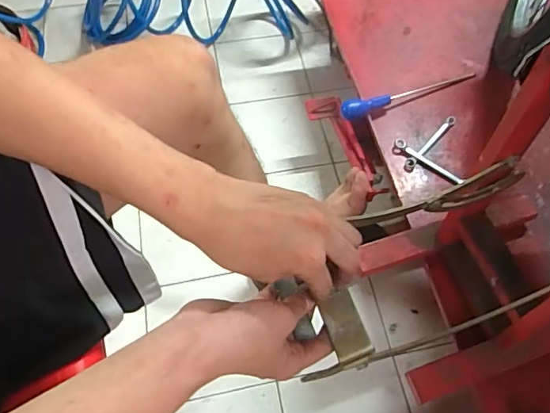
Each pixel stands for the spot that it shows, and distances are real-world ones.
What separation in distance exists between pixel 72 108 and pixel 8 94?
1.42 inches

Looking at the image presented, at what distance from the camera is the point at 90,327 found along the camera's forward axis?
0.44 m

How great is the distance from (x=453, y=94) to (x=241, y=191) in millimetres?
624

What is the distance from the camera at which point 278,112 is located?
107.4 centimetres

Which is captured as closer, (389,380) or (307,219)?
(307,219)

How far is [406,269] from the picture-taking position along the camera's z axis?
88.4cm

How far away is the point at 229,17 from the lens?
1.22m

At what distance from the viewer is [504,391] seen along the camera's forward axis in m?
0.64

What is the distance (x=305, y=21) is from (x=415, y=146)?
20.77 inches

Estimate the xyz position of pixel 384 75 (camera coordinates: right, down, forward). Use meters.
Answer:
(0.201, -0.240, 0.890)

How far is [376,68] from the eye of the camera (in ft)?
2.96

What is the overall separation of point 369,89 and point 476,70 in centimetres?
20.3

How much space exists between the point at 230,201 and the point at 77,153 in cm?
10.5

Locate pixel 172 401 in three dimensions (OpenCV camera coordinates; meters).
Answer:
(-0.065, 0.123, 0.316)

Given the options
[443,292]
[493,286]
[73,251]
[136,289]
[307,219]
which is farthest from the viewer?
[443,292]

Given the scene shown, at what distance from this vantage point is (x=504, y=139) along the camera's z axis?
0.49 m

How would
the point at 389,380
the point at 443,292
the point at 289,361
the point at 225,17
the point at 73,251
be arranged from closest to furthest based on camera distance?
the point at 289,361 → the point at 73,251 → the point at 443,292 → the point at 389,380 → the point at 225,17

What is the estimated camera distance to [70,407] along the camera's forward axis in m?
0.30

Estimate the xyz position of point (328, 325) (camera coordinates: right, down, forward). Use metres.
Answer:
(0.044, 0.098, 0.408)

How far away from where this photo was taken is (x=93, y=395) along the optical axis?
0.998 ft

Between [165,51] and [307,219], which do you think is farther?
[165,51]

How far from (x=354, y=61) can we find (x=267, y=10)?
0.41 meters

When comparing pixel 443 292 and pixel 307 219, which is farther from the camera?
pixel 443 292
